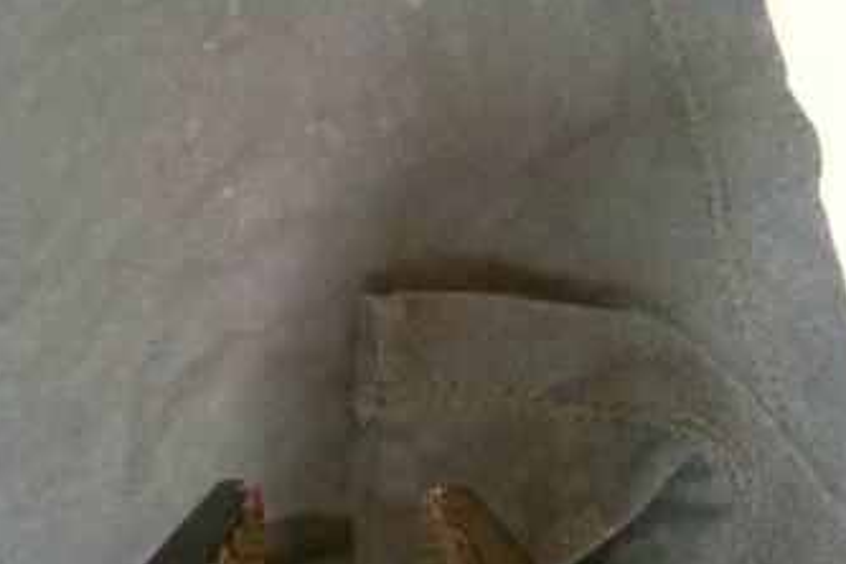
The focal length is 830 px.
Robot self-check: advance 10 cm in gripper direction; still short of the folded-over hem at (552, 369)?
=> No
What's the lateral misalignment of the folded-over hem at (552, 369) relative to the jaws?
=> 4.1 cm to the right
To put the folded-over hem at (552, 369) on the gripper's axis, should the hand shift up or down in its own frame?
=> Down
